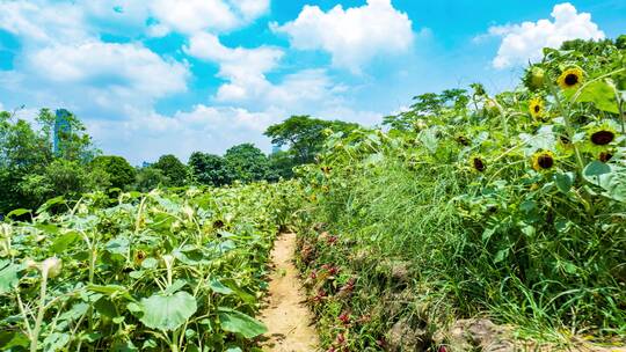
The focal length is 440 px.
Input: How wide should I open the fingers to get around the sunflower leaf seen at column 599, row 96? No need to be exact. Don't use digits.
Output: Sixteen centimetres.
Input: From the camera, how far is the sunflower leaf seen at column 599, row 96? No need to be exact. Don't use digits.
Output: Two hundred fifty-one centimetres.
